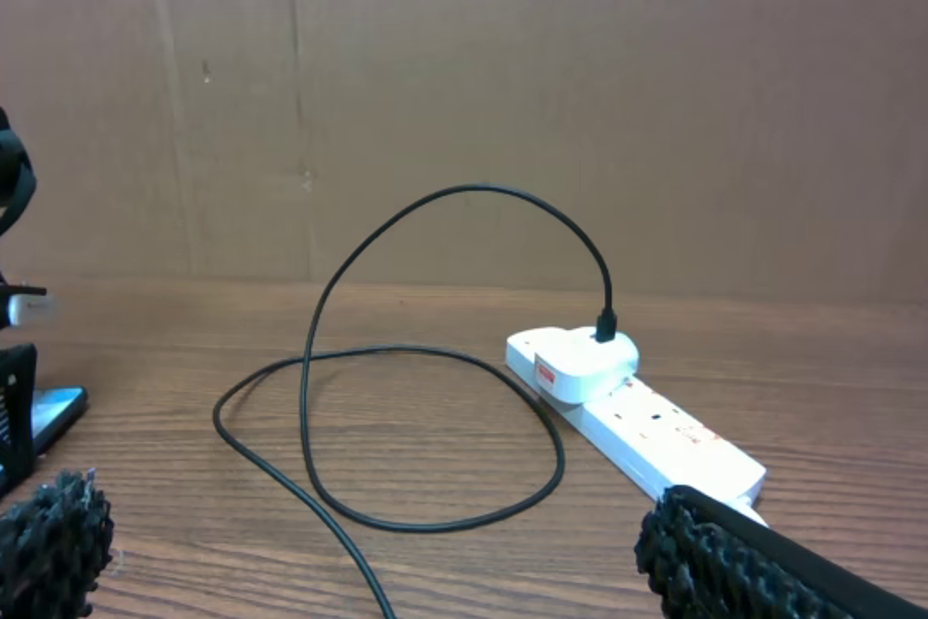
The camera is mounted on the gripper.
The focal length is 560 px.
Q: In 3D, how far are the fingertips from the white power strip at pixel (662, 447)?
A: 0.303 m
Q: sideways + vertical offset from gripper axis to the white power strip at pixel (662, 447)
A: 0.167 m right, 0.149 m down
